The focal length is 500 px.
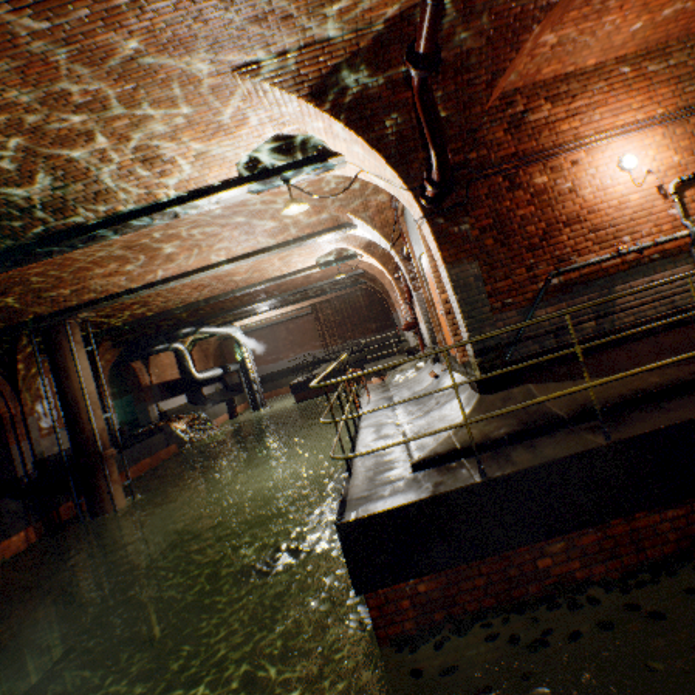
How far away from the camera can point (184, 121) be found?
19.0ft

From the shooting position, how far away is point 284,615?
1496 cm

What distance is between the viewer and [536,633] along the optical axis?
4.95 metres

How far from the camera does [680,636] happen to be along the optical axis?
4872 mm

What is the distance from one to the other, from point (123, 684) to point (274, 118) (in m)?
14.3

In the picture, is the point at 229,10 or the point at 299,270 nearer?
the point at 229,10

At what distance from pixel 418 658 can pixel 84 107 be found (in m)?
6.46

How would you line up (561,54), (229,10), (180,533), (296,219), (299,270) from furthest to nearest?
(180,533)
(299,270)
(296,219)
(561,54)
(229,10)

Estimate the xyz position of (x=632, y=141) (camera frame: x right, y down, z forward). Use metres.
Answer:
(4.14, -3.00, 6.82)

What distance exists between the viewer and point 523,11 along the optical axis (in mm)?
5235

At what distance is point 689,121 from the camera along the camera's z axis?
676 cm

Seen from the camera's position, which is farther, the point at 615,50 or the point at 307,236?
the point at 307,236

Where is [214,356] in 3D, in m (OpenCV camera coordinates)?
(-10.50, 0.52, 39.88)

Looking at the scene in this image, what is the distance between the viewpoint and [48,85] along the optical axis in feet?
14.8

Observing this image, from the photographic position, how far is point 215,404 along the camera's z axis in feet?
106

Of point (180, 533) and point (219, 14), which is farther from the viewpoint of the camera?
point (180, 533)

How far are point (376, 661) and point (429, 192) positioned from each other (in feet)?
31.0

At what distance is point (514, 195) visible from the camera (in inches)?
274

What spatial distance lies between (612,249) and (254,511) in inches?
871

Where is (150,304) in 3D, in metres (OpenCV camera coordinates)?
(-6.54, -1.54, 16.68)

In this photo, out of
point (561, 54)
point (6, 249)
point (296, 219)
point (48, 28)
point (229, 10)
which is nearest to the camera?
point (48, 28)

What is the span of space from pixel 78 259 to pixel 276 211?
411cm

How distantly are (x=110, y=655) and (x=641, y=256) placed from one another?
16406 mm
